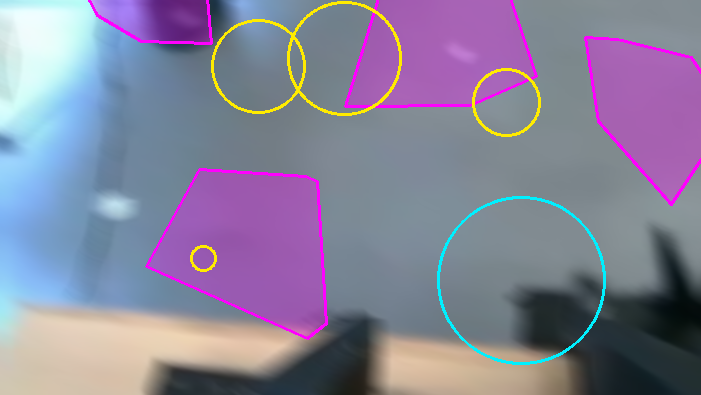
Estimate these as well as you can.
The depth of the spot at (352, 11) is 169 centimetres.
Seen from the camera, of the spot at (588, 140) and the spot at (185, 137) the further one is the spot at (185, 137).
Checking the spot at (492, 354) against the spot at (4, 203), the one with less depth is the spot at (492, 354).
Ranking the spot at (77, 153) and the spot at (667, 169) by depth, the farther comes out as the spot at (77, 153).
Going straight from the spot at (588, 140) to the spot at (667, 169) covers 17 centimetres.
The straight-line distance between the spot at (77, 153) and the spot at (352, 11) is 87 centimetres.
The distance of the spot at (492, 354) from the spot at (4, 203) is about 180 centimetres.
